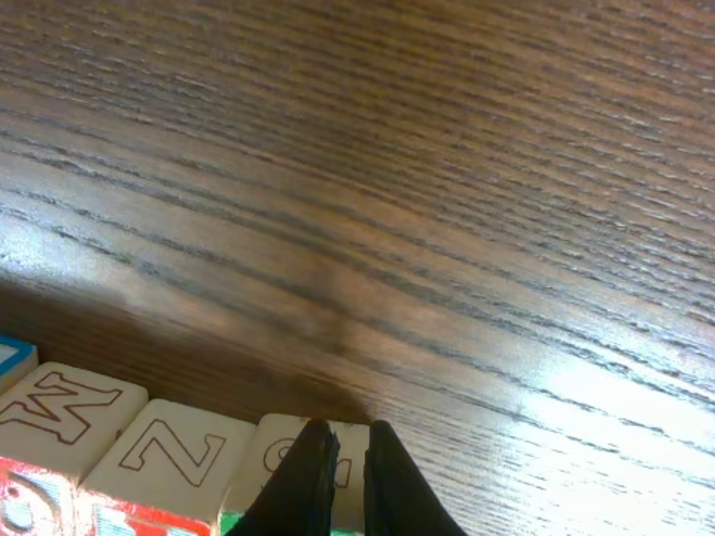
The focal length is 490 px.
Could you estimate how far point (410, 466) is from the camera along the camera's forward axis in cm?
7.2

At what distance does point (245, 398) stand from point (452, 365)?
0.052 metres

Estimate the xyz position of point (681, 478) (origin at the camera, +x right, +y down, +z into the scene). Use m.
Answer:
(0.074, 0.048, 0.112)

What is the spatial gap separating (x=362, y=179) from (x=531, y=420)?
67 millimetres

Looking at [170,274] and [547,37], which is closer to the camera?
[547,37]

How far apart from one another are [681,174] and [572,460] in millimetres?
68

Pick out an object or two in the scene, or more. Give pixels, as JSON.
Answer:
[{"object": "end block", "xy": [276, 445]}]

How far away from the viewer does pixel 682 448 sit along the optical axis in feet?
0.358

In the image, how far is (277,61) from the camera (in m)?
0.089

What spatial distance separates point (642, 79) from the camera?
8.3cm

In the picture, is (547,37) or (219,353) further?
(219,353)

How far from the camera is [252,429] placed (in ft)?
0.396

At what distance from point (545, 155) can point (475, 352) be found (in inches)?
1.72

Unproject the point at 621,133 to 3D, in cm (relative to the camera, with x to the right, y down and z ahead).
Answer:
(4.7, -2.4, 8.7)

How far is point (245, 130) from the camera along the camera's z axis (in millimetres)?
95

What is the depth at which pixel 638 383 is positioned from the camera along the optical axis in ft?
0.342

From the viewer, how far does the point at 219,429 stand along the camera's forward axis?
118 millimetres
